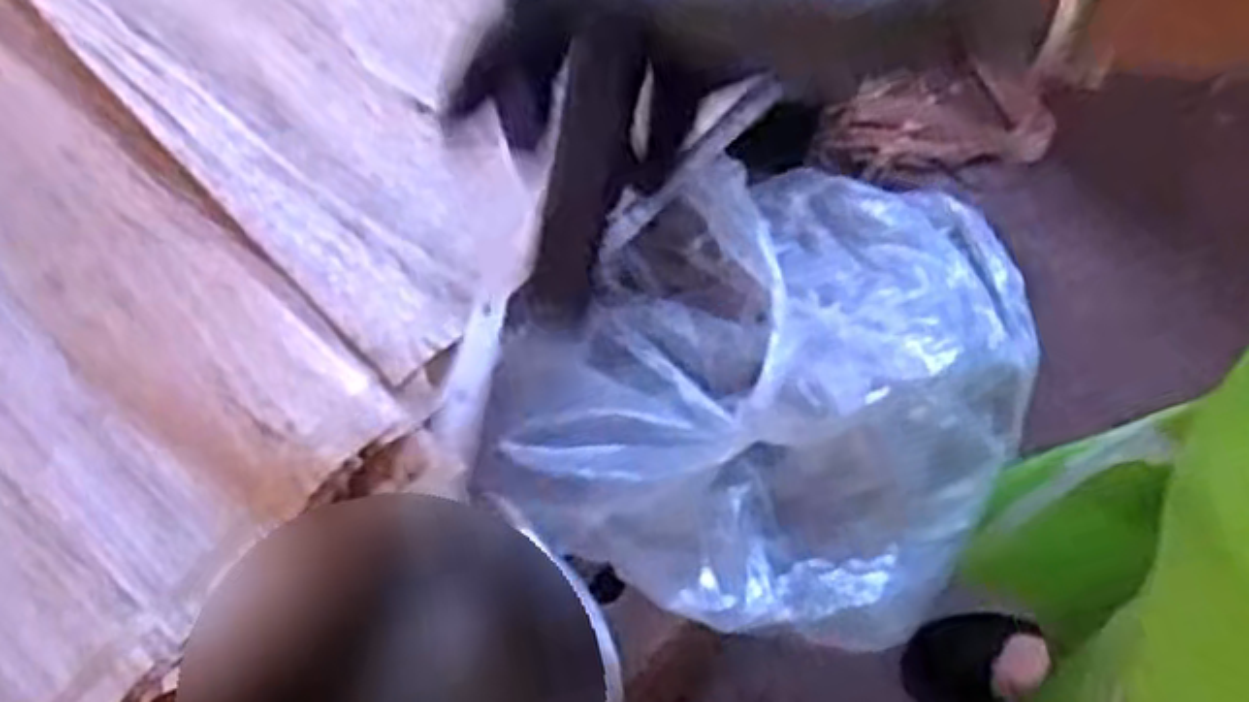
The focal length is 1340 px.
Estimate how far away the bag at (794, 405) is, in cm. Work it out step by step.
Opposite edges: (490, 402), (1029, 402)
Actual size: about 25.5 cm
Size in the image = 1029 - 490 = 539 px
Depth = focal length * actual size / size in the image = 1340 * 25.5 / 539 = 63.4 cm
